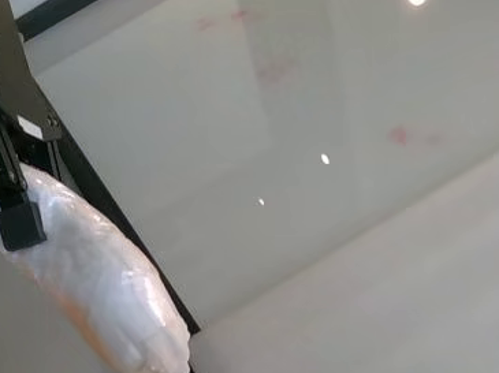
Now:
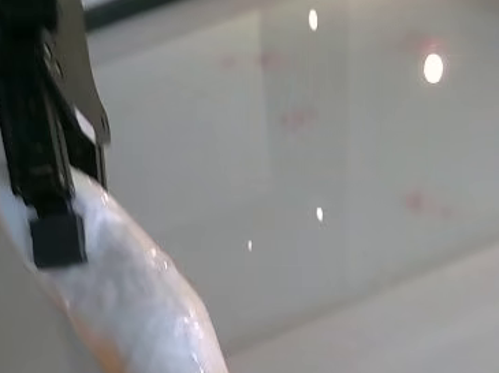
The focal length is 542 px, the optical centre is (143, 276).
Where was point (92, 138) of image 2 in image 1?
[40, 137]
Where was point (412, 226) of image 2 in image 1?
[398, 159]
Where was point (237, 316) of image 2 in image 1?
[239, 272]
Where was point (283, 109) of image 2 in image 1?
[263, 64]
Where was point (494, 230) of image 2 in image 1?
[478, 150]
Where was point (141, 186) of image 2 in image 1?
[135, 162]
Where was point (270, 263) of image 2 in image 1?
[265, 216]
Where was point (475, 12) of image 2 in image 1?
out of view
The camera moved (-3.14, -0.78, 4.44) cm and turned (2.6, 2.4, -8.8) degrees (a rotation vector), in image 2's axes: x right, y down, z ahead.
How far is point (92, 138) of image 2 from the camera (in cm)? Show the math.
Same point in image 1: (40, 137)
Lens distortion: small
Corrected for the turn = (40, 137) rotated by (-2.6, -2.4, 8.8) degrees = (38, 146)
Parallax in x = 38 − 92 = -54 px
Pixels from centre = 38 − 143 = -105 px
Depth = (focal length × move right − pixels from centre × move ahead) / parallax = (542 × (-3.14) − (-105) × 4.44) / (-54) = (-1701.88 − (-466.2)) / (-54) = -1235.68 / (-54) = 22.9 cm
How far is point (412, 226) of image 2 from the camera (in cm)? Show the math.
Same point in image 1: (398, 159)
Lens distortion: small
Corrected for the turn = (398, 159) rotated by (-2.6, -2.4, 8.8) degrees = (382, 224)
Parallax in x = 382 − 412 = -30 px
Pixels from centre = 382 − 143 = 239 px
Depth = (focal length × move right − pixels from centre × move ahead) / parallax = (542 × (-3.14) − 239 × 4.44) / (-30) = (-1701.88 − 1061.16) / (-30) = -2763.04 / (-30) = 92.1 cm
